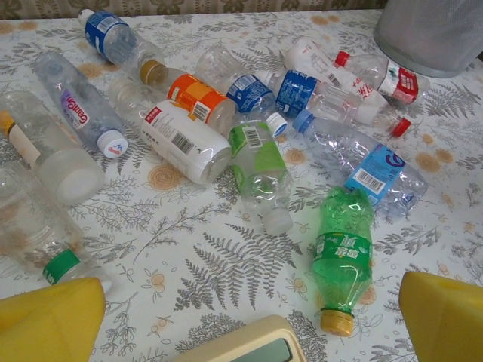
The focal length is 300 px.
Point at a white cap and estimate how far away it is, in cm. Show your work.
Pixel: (113, 145)
Endpoints: (103, 133), (121, 154)
Size in the image = sqrt((121 - 103)^2 + (154 - 133)^2) = 28 px
True size: about 3.2 cm
Depth = focal length * true size / size in the image = 300 * 3.2 / 28 = 34.3 cm
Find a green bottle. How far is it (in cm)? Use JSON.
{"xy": [341, 268], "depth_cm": 29.3}
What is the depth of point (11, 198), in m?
0.329
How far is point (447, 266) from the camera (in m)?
0.372
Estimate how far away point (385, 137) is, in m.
0.485
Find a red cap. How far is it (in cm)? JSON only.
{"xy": [403, 124], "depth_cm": 46.9}
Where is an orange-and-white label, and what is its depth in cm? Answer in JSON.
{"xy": [197, 97], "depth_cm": 38.6}
